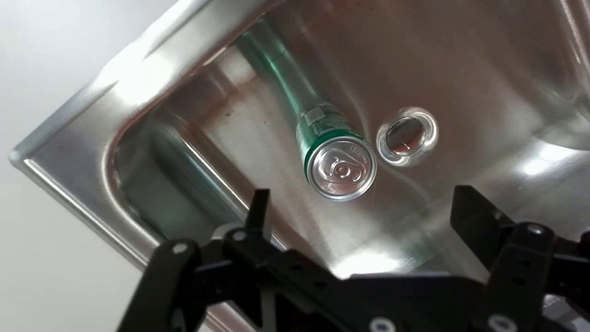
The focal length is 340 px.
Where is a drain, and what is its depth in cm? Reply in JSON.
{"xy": [408, 133], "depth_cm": 35.1}
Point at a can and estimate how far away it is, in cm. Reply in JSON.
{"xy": [334, 148], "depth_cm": 24.8}
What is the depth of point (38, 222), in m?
0.268
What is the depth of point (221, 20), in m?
0.200
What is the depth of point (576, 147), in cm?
35.5
